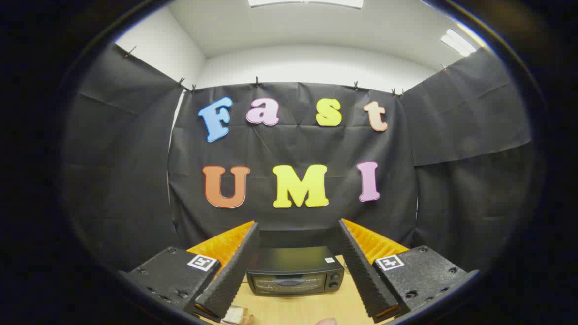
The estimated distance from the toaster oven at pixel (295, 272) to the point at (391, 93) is 169.8 centimetres.
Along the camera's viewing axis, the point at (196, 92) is 104.8 centimetres out.
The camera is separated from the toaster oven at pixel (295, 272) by 41.3 centimetres.
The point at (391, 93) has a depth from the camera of 113.9 centimetres.
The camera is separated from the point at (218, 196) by 90.7 centimetres.
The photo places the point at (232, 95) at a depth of 108.0 centimetres.
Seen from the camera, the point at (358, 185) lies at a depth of 96.5 centimetres.
